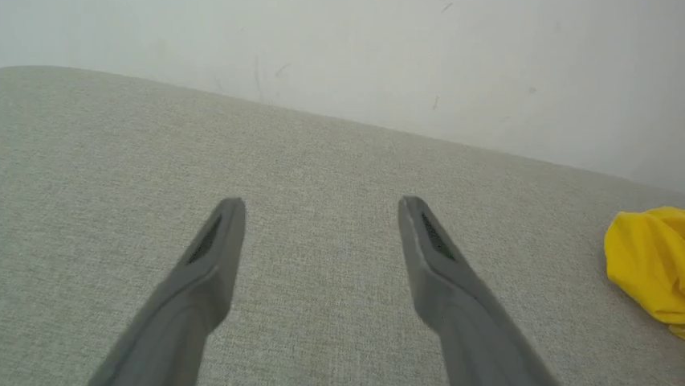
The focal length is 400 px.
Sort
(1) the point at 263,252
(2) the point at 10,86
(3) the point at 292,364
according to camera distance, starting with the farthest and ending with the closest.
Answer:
(2) the point at 10,86 → (1) the point at 263,252 → (3) the point at 292,364

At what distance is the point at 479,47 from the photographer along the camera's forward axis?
0.52 meters

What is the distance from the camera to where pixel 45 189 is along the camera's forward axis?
0.25 meters

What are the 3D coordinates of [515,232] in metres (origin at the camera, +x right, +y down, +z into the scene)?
(0.129, 0.029, 0.303)

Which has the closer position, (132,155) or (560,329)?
(560,329)

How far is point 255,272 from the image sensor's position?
0.23 metres

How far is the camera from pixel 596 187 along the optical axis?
16.33 inches

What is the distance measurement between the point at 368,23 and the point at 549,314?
1.336 ft

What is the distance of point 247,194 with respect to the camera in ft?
0.91

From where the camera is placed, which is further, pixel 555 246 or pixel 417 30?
pixel 417 30

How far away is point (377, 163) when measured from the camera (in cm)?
34.9

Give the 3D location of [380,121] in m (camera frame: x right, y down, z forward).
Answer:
(0.056, -0.108, 0.595)

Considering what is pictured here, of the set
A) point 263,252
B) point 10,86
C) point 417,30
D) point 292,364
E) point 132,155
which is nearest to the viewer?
point 292,364

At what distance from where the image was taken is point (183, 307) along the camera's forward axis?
7.5 centimetres

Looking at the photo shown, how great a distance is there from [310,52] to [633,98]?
460mm

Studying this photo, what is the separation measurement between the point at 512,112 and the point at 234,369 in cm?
52.5

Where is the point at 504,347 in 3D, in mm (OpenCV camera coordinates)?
(26, 24, 66)

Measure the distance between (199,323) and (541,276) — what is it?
0.812ft

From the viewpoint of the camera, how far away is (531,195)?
362 mm

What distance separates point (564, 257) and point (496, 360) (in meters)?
0.26

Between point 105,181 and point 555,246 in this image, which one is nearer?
point 105,181

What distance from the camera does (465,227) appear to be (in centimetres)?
29.3

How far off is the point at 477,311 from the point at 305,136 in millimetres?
311
